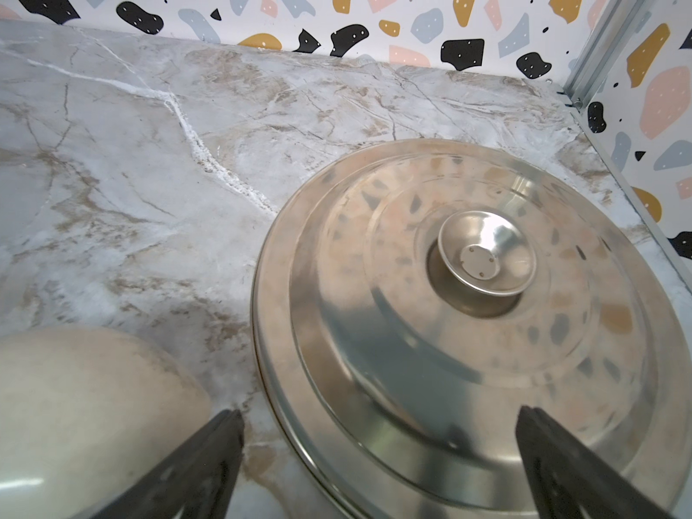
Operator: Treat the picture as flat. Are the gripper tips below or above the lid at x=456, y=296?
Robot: below
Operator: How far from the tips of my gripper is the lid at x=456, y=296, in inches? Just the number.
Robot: 3
